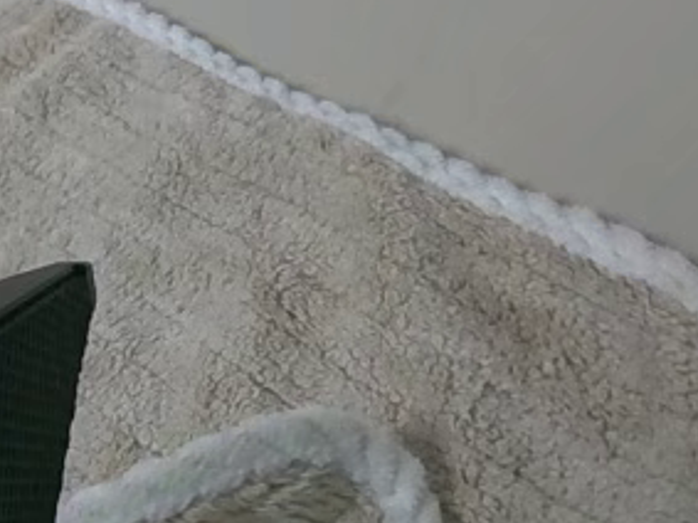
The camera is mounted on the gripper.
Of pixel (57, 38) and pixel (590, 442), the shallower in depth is pixel (590, 442).
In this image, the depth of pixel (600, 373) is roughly 18.6 cm.
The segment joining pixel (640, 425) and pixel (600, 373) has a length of 1.2 cm.
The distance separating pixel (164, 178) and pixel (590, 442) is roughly 11.9 cm.
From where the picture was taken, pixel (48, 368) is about 9.0 cm away.
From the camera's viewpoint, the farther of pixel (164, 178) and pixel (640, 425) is pixel (164, 178).
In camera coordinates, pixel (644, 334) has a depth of 18.7 cm.
